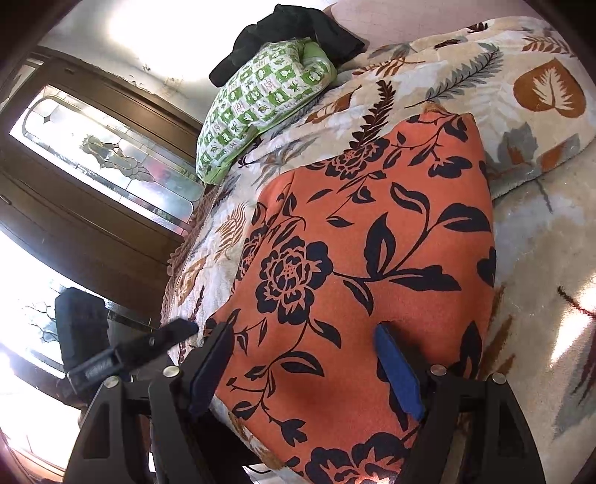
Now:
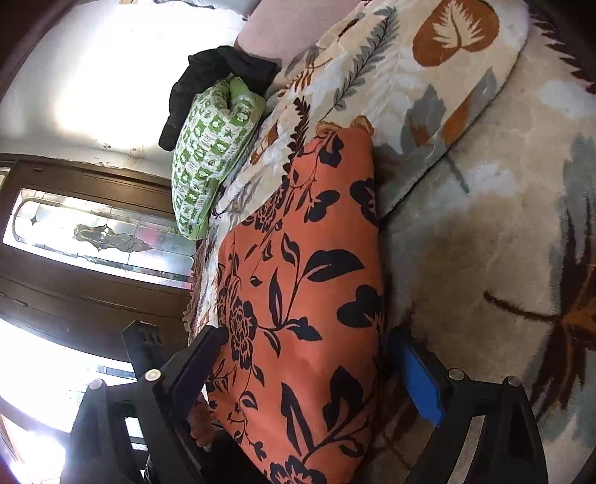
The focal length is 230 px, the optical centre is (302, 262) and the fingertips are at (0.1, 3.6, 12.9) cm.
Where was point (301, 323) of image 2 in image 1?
[426, 272]
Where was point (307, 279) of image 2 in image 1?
[444, 227]
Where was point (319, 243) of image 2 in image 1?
[457, 197]
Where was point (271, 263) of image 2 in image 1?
[374, 206]
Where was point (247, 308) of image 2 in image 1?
[315, 250]
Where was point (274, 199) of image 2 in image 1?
[362, 153]
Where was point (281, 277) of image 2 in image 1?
[394, 222]
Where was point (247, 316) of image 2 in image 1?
[312, 259]
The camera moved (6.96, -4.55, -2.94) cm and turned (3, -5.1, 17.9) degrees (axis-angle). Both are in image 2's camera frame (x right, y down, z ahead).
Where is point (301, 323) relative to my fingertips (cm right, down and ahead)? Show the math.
In image 1: (426, 272)
Lens distortion: too large to triangulate
Depth ≈ 11.9 cm
Right of the camera = (x - centre x) × depth / focal length = (301 - 302) × 11.9 / 230 = -0.1 cm
Down from the camera = (y - centre y) × depth / focal length = (323 - 262) × 11.9 / 230 = 3.2 cm
From the fingertips = (right, down, depth) - fingertips = (-0.1, 3.2, 11.9) - (0.1, 3.6, 12.9) = (-0.2, -0.4, -1.0) cm
Is that point where the fingertips would close? yes
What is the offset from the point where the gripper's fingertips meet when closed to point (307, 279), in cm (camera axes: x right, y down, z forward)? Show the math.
In image 1: (444, 227)
Lens distortion: too large to triangulate
Depth ≈ 12.3 cm
Right of the camera = (x - centre x) × depth / focal length = (307 - 302) × 12.3 / 230 = 0.3 cm
Down from the camera = (y - centre y) × depth / focal length = (279 - 262) × 12.3 / 230 = 0.9 cm
From the fingertips = (right, down, depth) - fingertips = (0.3, 0.9, 12.3) - (0.1, 3.6, 12.9) = (0.2, -2.7, -0.6) cm
Is that point where the fingertips would close? no
